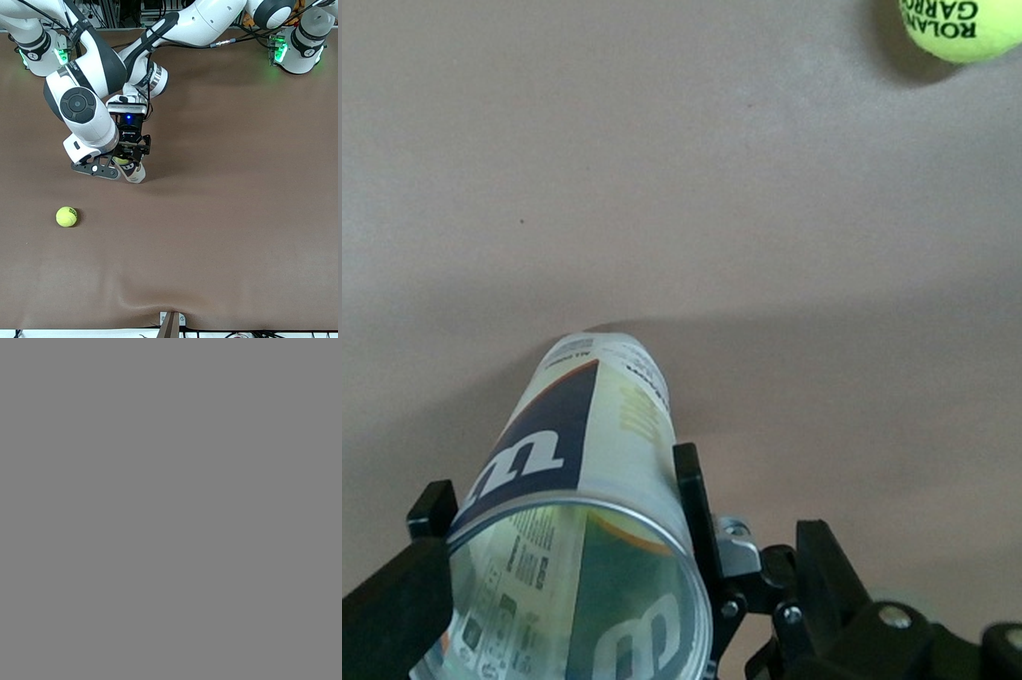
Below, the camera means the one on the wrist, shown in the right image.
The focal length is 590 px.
To grab the can @ (579, 544), do I steer left or right?
a) left
b) right
a

How much further along its pointing direction must the tool tip go to reach the level of the can @ (579, 544)?
a) 3.7 cm
b) 2.2 cm
a

